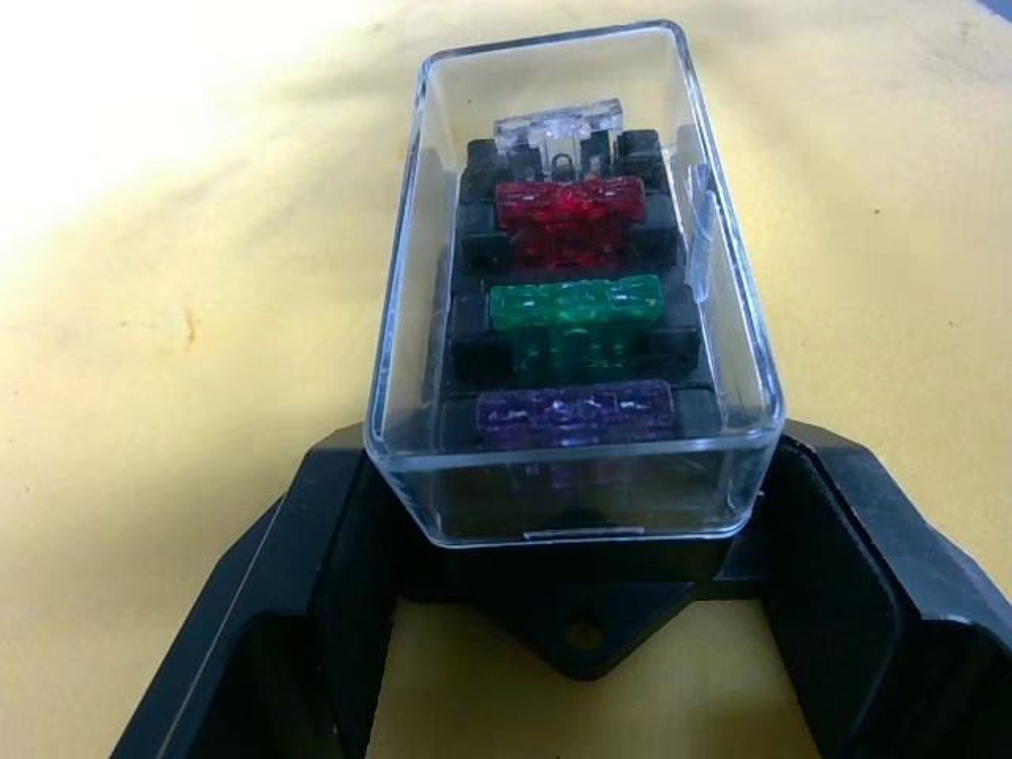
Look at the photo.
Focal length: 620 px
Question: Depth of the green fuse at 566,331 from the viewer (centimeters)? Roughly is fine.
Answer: 8 cm.

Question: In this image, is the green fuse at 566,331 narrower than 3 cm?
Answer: Yes.

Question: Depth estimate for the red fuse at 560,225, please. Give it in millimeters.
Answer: 95 mm.

